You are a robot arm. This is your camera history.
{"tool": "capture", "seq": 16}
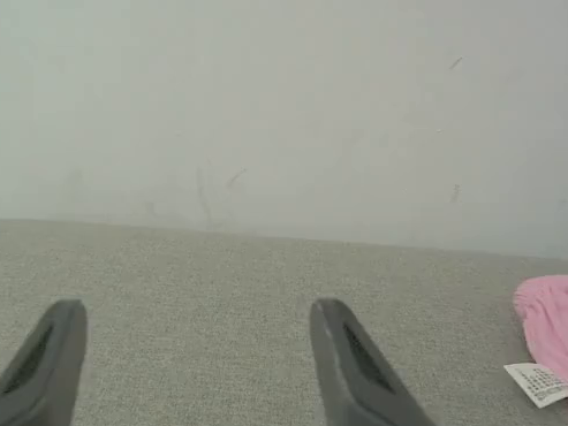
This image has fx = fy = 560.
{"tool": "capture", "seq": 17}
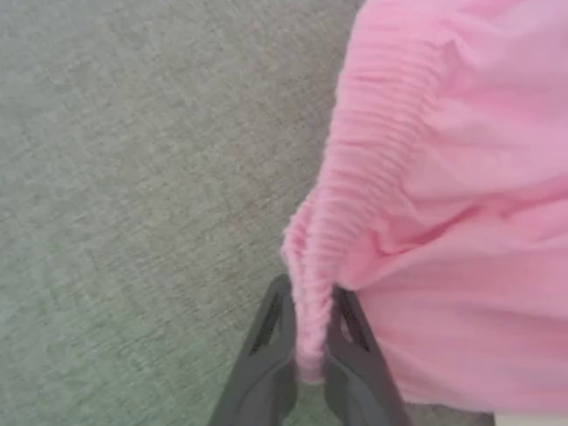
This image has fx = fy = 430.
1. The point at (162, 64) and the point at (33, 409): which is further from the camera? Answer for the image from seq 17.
the point at (162, 64)
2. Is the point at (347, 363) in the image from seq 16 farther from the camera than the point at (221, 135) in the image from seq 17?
nope
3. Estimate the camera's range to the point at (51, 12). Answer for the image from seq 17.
136 mm
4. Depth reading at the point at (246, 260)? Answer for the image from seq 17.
100 mm
